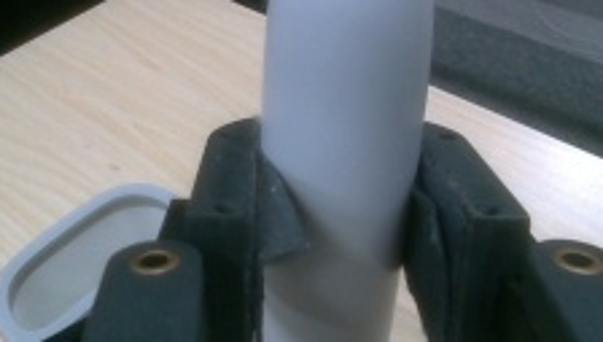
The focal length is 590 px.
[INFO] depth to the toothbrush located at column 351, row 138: 8.3 centimeters
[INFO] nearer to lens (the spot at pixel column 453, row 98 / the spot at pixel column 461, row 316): The spot at pixel column 461, row 316
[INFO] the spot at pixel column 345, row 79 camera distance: 8.0 centimeters
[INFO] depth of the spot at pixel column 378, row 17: 7.7 centimeters
